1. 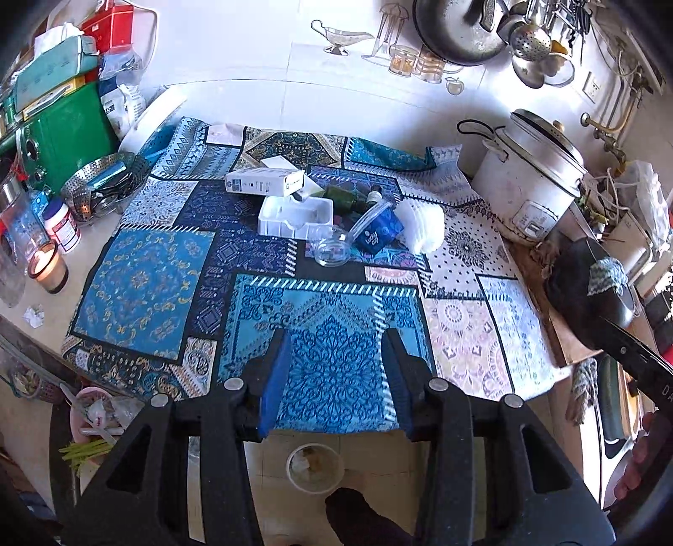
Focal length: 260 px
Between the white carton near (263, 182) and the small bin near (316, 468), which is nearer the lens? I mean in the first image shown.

the white carton

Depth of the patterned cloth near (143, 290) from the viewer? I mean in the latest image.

~27 cm

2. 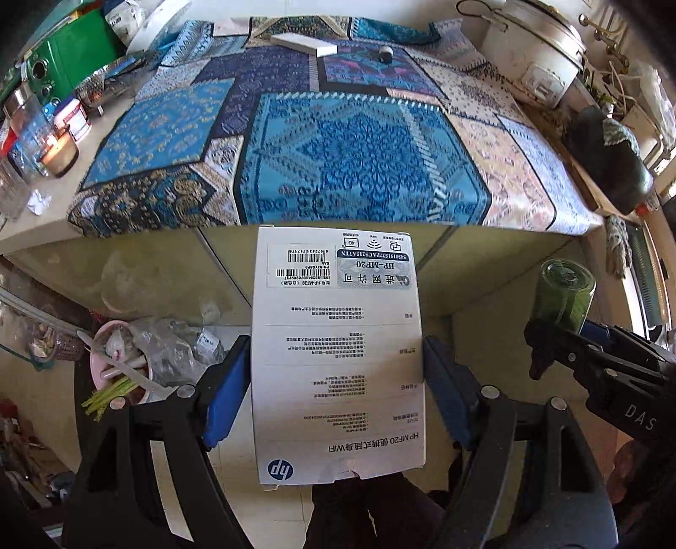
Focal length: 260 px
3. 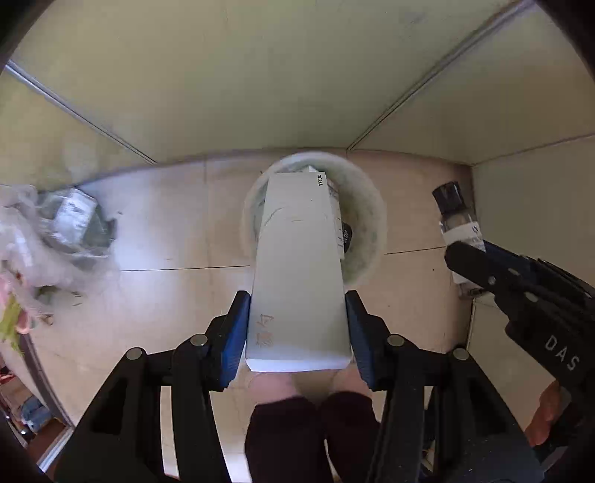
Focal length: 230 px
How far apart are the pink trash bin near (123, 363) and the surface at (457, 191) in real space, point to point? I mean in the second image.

~99 cm

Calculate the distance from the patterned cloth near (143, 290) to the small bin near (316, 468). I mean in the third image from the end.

~78 cm

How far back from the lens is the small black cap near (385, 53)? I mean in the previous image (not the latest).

~33 cm

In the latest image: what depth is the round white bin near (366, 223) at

~29 cm

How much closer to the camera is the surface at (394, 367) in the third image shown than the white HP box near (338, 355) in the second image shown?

4 cm

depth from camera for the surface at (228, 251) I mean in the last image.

~40 cm

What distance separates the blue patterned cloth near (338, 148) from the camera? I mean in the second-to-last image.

~23 cm

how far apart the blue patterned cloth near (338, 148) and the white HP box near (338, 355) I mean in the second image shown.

~20 cm

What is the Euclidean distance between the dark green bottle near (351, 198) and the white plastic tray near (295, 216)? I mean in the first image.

~10 cm

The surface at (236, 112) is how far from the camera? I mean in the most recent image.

~24 cm

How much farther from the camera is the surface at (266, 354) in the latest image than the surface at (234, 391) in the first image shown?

2 cm

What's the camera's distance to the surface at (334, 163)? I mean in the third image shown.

~25 cm

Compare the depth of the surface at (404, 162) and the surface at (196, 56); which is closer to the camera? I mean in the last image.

the surface at (196, 56)

